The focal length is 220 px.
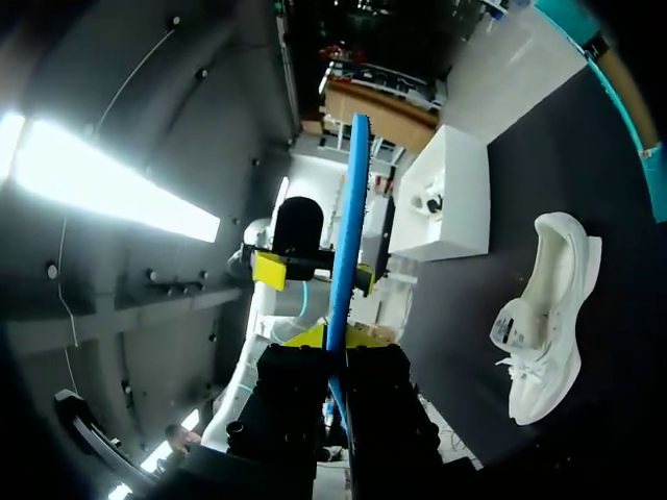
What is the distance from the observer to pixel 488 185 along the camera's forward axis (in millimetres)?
432

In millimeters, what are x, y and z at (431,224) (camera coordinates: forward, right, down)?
(756, 355, -77)

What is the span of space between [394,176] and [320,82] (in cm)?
282.0

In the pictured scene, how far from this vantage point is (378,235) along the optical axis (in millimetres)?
1742

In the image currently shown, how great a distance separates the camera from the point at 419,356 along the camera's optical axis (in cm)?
59.9

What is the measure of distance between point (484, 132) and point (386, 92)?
1.895 metres

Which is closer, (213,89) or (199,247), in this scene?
(213,89)

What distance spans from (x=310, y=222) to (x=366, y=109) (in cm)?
337.3

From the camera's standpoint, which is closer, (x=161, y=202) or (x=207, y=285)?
(x=161, y=202)

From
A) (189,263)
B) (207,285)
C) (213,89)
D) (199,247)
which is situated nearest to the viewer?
(213,89)

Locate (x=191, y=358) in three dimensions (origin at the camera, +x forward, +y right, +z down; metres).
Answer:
(3.351, -2.925, 2.306)

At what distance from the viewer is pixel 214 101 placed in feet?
8.129

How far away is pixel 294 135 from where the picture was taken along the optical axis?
4935mm

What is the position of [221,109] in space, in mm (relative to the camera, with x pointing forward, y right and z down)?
(2746, -1848, -2206)

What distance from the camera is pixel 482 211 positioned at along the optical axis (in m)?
0.421

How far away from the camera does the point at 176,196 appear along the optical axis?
1.494 meters

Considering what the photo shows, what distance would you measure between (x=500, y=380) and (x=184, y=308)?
356.3 cm

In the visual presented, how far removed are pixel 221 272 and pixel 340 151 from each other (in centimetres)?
388.2

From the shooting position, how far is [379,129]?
3272 millimetres

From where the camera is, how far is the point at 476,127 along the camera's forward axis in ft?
5.446

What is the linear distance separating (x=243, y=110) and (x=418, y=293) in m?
4.316

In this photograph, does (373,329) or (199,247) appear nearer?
(373,329)

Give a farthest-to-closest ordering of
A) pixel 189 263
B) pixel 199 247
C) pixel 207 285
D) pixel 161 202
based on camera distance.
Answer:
pixel 207 285 > pixel 199 247 > pixel 189 263 > pixel 161 202
